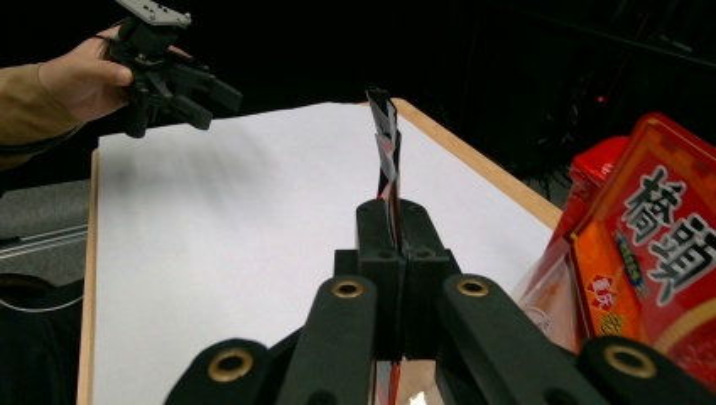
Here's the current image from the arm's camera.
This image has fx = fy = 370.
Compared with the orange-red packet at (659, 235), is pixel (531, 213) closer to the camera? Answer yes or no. no
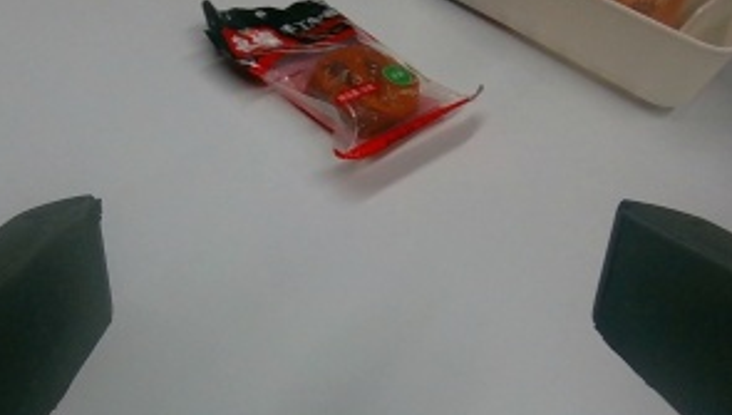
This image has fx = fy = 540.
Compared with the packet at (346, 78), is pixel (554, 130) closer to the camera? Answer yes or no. no
